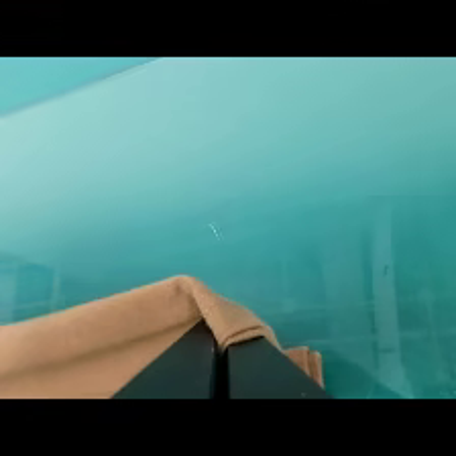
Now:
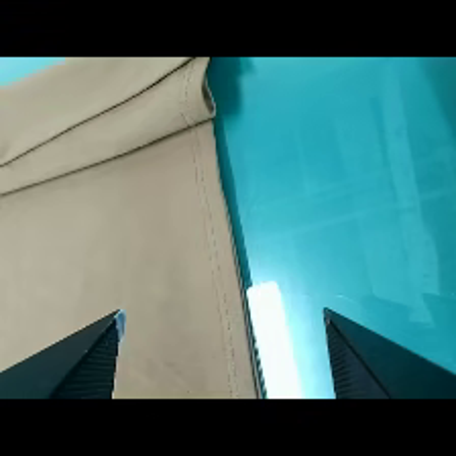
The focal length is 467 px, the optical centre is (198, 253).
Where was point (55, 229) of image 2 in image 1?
out of view
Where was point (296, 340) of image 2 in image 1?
out of view
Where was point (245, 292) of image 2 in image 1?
out of view
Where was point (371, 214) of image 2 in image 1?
out of view
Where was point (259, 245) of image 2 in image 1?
out of view
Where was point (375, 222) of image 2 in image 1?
out of view
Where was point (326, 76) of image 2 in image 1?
out of view
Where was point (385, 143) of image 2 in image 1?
out of view
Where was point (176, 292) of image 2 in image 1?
out of view
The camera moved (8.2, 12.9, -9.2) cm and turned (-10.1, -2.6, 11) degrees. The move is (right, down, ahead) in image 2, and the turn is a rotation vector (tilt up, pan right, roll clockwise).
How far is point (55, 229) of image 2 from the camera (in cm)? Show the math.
Same point in image 1: out of view, so can't triangulate
Depth: about 43.6 cm
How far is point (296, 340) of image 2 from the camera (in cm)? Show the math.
Same point in image 1: out of view, so can't triangulate
Depth: about 32.2 cm
